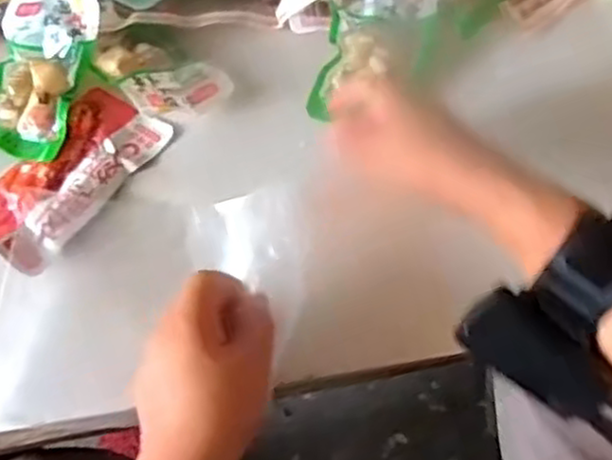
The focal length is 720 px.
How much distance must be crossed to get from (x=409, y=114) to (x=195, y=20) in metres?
0.222

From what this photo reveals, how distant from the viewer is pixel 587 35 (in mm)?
525

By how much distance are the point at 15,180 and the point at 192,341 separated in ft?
0.688

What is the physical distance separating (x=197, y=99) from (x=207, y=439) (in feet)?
0.816

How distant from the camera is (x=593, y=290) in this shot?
329mm

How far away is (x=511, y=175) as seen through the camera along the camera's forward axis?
0.353 metres

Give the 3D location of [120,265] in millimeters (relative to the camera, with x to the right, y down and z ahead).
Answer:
(-115, 20, 466)

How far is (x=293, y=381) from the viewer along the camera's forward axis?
0.423 m

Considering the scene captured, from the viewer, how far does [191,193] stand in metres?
0.485

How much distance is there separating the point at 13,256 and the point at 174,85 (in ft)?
0.510

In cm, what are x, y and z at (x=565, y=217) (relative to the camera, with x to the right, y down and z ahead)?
(12.2, -0.6, 33.8)

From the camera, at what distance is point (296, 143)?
495mm

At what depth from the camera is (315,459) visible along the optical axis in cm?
87.6

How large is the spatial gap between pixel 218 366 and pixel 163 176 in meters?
0.173

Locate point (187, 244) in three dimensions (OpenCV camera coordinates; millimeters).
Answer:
(-74, 7, 468)

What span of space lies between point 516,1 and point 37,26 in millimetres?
358

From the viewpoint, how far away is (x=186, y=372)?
1.192 feet

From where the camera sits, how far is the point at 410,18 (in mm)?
507
